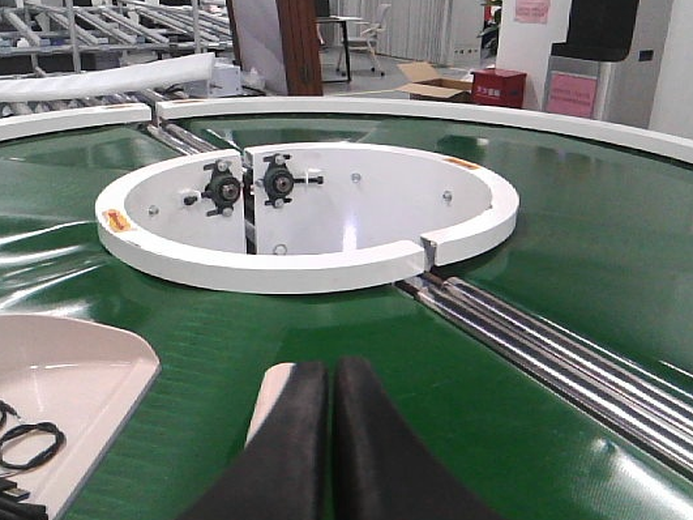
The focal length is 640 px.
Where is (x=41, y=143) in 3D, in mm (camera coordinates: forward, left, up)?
(1371, 653, 250)

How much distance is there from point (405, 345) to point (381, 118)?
1.155 m

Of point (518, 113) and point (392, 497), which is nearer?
point (392, 497)

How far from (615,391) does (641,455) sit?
0.333ft

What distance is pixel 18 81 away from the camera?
1975mm

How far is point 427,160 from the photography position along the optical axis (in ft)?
3.880

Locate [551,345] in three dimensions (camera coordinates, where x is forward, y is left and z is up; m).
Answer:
(0.660, -0.205, -0.086)

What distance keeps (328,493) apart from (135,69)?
2.097 meters

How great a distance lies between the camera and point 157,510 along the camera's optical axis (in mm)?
446

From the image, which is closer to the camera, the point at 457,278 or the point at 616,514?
the point at 616,514

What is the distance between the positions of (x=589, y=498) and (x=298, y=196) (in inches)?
34.93

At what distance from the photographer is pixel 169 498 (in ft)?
1.499

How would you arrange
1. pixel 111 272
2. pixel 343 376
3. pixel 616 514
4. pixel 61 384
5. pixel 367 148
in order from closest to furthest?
pixel 343 376 < pixel 616 514 < pixel 61 384 < pixel 111 272 < pixel 367 148

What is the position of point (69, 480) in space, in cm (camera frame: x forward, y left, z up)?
(45.0, 19.2, -15.3)

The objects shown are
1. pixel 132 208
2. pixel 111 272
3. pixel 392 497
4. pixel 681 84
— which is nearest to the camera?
pixel 392 497

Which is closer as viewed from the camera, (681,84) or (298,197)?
(298,197)

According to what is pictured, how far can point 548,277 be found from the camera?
814 millimetres

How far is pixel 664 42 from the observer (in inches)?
134.94

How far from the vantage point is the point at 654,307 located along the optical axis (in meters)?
0.744

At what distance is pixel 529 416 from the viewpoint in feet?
1.817

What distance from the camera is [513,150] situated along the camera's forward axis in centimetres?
140.1

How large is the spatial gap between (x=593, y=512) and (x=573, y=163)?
97.9cm

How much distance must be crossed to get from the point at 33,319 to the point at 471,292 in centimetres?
47.0
